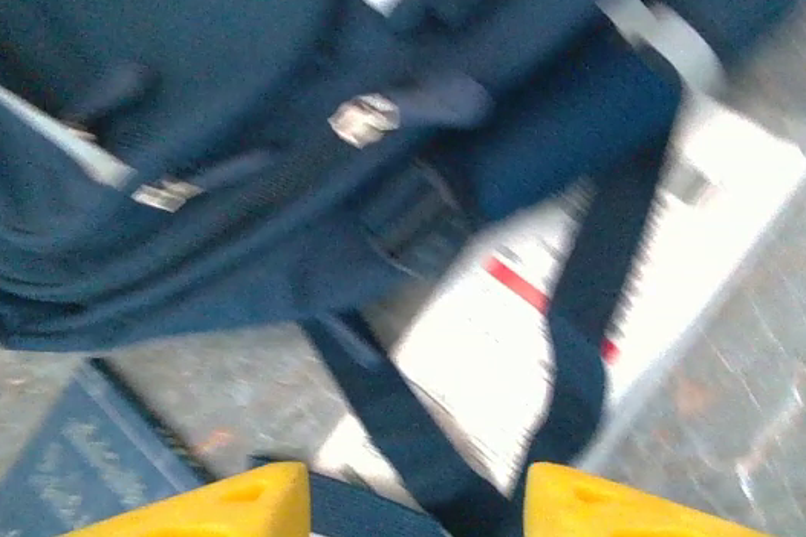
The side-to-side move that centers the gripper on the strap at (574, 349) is 0.052 m right.
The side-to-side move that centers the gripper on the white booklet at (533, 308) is 0.041 m right.
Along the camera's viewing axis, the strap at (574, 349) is 0.201 m out.
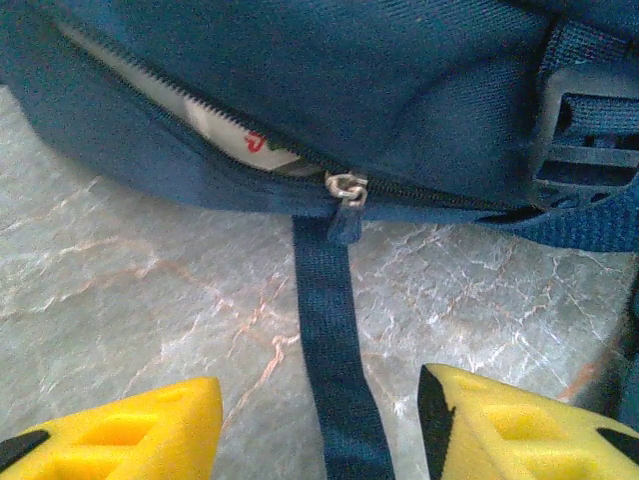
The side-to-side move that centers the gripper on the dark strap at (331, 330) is 0.005 m right.
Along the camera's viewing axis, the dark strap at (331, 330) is 0.163 m out.
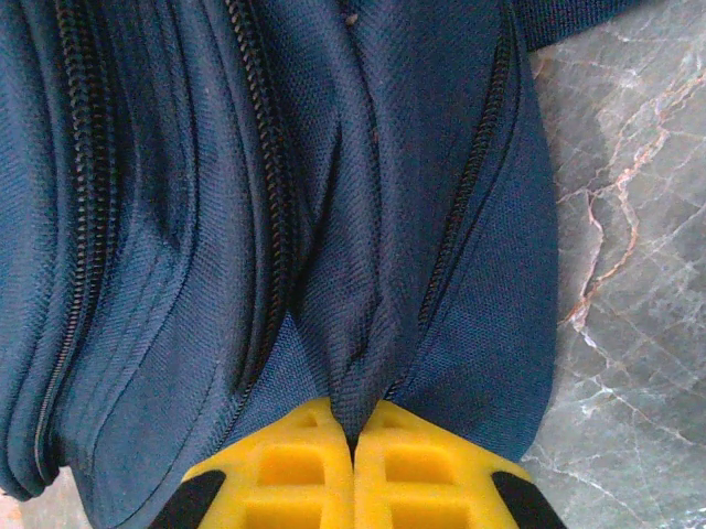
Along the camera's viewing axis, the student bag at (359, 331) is 0.078 m out.
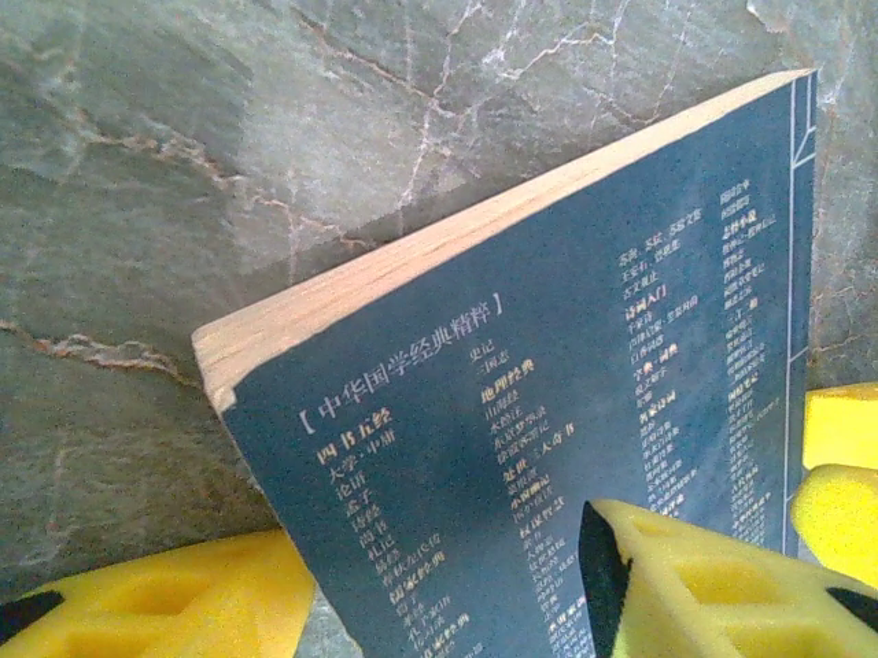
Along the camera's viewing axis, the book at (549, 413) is 0.090 m out.
